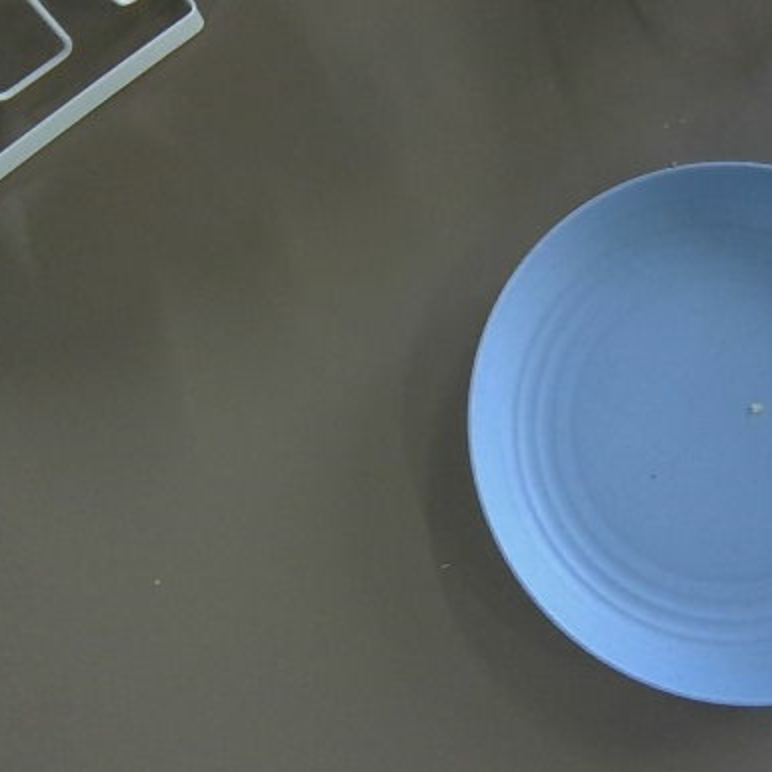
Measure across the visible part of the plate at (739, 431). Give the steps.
True size ≈ 22.7 cm
Opposite edges: (741, 165), (741, 705)
Size in pixels = 705 − 165 = 540 px
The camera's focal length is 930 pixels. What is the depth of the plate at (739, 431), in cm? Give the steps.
Distance from the camera = focal length × true size / size in pixels = 930 × 22.7 / 540 = 39.1 cm
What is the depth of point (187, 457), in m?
0.411
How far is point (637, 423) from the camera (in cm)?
41.0
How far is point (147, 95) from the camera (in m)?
0.445
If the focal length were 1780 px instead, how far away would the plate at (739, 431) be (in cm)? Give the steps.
Distance from the camera = focal length × true size / size in pixels = 1780 × 22.7 / 540 = 74.8 cm
